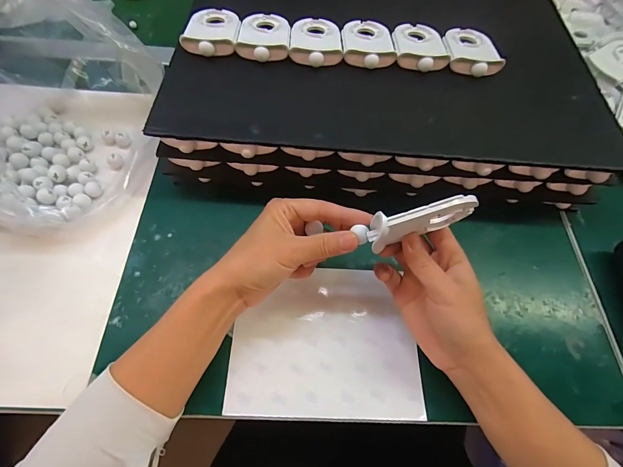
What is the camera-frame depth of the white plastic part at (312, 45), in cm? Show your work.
Edges: (288, 52), (342, 52)
Physical size across the view ≈ 6.1 cm
Apparent size = 342 − 288 = 54 px
Focal length ≈ 320 px
Distance from the camera = focal length × physical size ÷ apparent size = 320 × 6.1 ÷ 54 = 36.1 cm
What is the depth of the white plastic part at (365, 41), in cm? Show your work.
Edges: (342, 43), (393, 44)
Physical size across the view ≈ 5.8 cm
Apparent size = √((393 − 342)² + (44 − 43)²) = 51 px
Distance from the camera = focal length × physical size ÷ apparent size = 320 × 5.8 ÷ 51 = 36.4 cm
